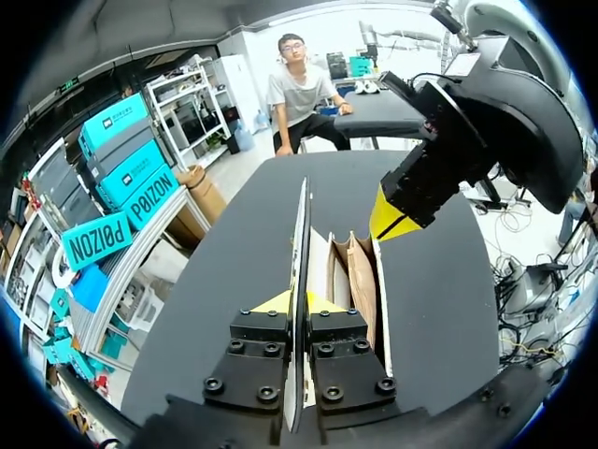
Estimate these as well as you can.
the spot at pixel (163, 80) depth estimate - 1.78 meters
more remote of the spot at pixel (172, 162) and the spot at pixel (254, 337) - The spot at pixel (172, 162)
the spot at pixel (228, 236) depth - 0.49 meters
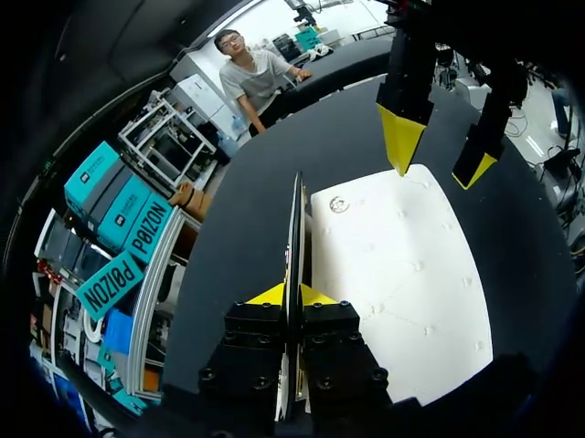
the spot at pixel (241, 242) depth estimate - 0.34 meters
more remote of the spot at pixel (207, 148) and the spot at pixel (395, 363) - The spot at pixel (207, 148)
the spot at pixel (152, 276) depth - 0.66 meters
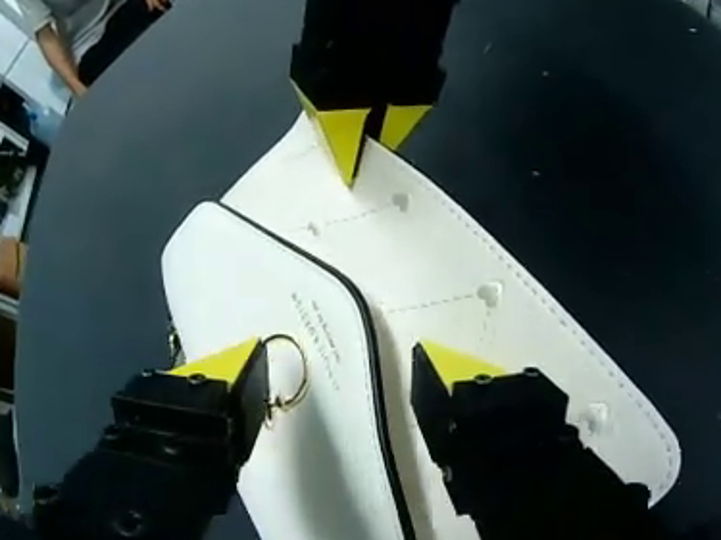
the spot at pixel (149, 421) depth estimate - 0.07 meters
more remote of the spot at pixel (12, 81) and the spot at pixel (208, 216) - The spot at pixel (12, 81)
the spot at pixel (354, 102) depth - 0.13 meters
